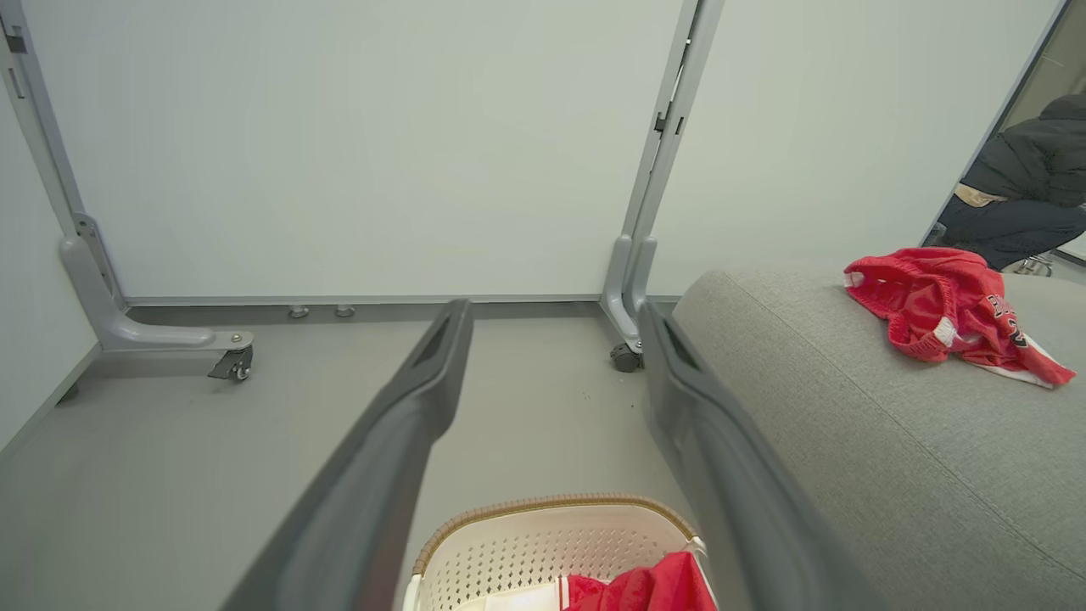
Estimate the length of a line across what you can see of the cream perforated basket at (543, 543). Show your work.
Real size: about 27.9 cm
Opposite edges: (413, 569), (680, 517)
Size in the image = sqrt((680 - 413)^2 + (569 - 517)^2) = 272 px
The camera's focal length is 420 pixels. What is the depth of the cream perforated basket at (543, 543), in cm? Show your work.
Depth = focal length * real size / size in the image = 420 * 27.9 / 272 = 43.1 cm
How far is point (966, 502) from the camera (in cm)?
32.2
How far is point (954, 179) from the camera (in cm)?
109.6
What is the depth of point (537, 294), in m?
0.95
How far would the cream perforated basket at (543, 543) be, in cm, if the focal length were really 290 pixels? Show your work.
Depth = focal length * real size / size in the image = 290 * 27.9 / 272 = 29.7 cm
